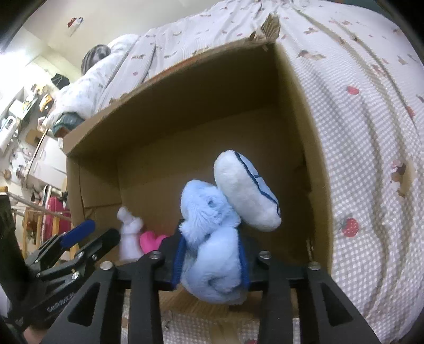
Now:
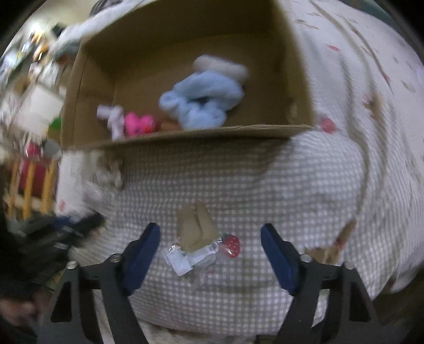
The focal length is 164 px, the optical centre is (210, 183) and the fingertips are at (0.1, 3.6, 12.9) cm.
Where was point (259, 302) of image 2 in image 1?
out of view
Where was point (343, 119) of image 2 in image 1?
[369, 209]
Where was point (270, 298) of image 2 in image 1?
out of view
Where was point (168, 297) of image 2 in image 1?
out of view
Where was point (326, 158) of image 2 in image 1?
[341, 279]
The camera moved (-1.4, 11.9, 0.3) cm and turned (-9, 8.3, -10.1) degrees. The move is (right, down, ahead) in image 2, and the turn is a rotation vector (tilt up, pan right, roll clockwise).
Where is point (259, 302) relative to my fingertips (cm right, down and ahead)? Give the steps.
In image 1: out of view, so can't triangulate
Estimated depth ≈ 11.8 cm
Right of the camera ≈ 4.6 cm
Down from the camera ≈ 11.2 cm
From the fingertips = (right, down, depth) − fingertips = (4.6, 11.2, 11.8) − (0.1, 3.6, 12.9) = (4.5, 7.6, -1.1) cm
If I closed now, would that point be between the fingertips? no
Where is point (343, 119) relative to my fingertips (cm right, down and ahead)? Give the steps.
In image 1: (369, 209)
Lens distortion: too large to triangulate
Estimated depth ≈ 14.5 cm
Right of the camera ≈ 16.9 cm
Down from the camera ≈ -8.2 cm
From the fingertips = (right, down, depth) − fingertips = (16.9, -8.2, 14.5) − (0.1, 3.6, 12.9) = (16.8, -11.8, 1.6) cm
If I closed now, would that point be between the fingertips? no
